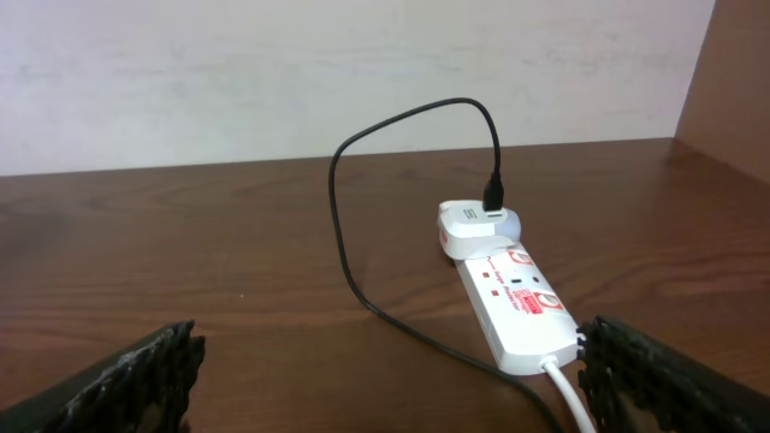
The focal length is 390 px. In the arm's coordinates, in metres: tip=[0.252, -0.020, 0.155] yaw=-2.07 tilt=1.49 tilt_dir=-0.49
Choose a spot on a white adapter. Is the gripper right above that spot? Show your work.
White adapter: at (474, 226)
Where the gripper would land: below the picture
Offset right in the picture ≈ 0.073 m
Offset up in the picture ≈ 0.225 m
Picture right, in the arm's axes = (cos(yaw), sin(yaw)) = (cos(-2.07), sin(-2.07)) = (-0.479, -0.878)
Picture up, in the arm's axes = (-sin(yaw), cos(yaw)) = (0.878, -0.479)
Move = offset right · picture right + offset up · picture up = 0.073 · (-0.479, -0.878) + 0.225 · (0.878, -0.479) = (0.163, -0.172) m
Target = tip + move = (0.252, -0.020) + (0.163, -0.172) = (0.415, -0.192) m
Distance to move = √(0.163² + (-0.172)²) = 0.237 m
Lined up (within 0.02 m)? 0.237 ≥ 0.02, so no
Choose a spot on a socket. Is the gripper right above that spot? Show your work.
Socket: at (517, 306)
Where the gripper would land: below the picture
Offset right in the picture ≈ 0.095 m
Offset up in the picture ≈ 0.156 m
Picture right, in the arm's axes = (cos(yaw), sin(yaw)) = (cos(-2.07), sin(-2.07)) = (-0.479, -0.878)
Picture up, in the arm's axes = (-sin(yaw), cos(yaw)) = (0.878, -0.479)
Move = offset right · picture right + offset up · picture up = 0.095 · (-0.479, -0.878) + 0.156 · (0.878, -0.479) = (0.091, -0.158) m
Target = tip + move = (0.252, -0.020) + (0.091, -0.158) = (0.343, -0.178) m
Distance to move = √(0.091² + (-0.158)²) = 0.182 m
Lined up (within 0.02 m)? 0.182 ≥ 0.02, so no
